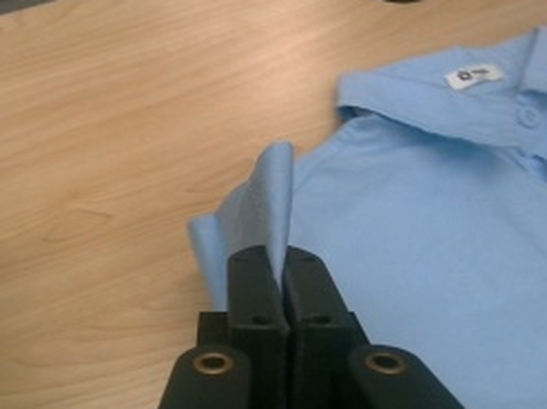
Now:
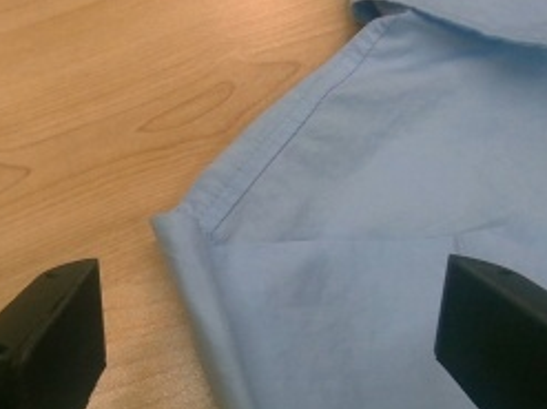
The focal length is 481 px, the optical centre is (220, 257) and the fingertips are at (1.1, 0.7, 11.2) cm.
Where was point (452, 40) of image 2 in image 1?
[408, 134]
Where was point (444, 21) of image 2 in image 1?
[398, 121]
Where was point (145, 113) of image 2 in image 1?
[191, 179]
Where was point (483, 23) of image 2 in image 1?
[425, 123]
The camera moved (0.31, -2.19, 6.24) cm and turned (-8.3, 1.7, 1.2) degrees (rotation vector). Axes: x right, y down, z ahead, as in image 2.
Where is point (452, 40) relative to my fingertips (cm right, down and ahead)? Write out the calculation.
In image 1: (408, 134)
Lens distortion: small
With the camera's turn undone = (408, 134) rotated by (8.3, -1.7, -1.2) degrees = (397, 54)
Parallax in x = 397 - 452 = -55 px
Pixels from centre = 397 - 220 = 177 px
Depth = (focal length · move right - pixels from centre · move ahead) / parallax = (481 · 0.31 - 177 · 6.24) / (-55) = (149.11 - 1104.48) / (-55) = -955.37 / (-55) = 17.4 cm
Right of the camera ≈ 8.5 cm
Down from the camera ≈ -7.9 cm
From the fingertips = (right, down, depth) - fingertips = (8.5, -7.9, 17.4) - (1.1, 0.7, 11.2) = (7.4, -8.6, 6.2) cm
Between the fingers? no
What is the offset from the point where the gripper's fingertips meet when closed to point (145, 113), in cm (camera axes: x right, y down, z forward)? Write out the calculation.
In image 1: (191, 179)
Lens distortion: small
With the camera's turn undone = (191, 179) rotated by (8.3, -1.7, -1.2) degrees = (173, 106)
Parallax in x = 173 - 145 = 28 px
Pixels from centre = 173 - 220 = -47 px
Depth = (focal length · move right - pixels from centre · move ahead) / parallax = (481 · 0.31 - (-47) · 6.24) / 28 = (149.11 - (-293.28)) / 28 = 442.39 / 28 = 15.8 cm
Right of the camera = (x - centre x) · depth / focal length = (145 - 220) · 15.8 / 481 = -2.5 cm
Down from the camera = (y - centre y) · depth / focal length = (113 - 257) · 15.8 / 481 = -4.7 cm
From the fingertips = (right, down, depth) - fingertips = (-2.5, -4.7, 15.8) - (1.1, 0.7, 11.2) = (-3.6, -5.4, 4.6) cm
Between the fingers? no
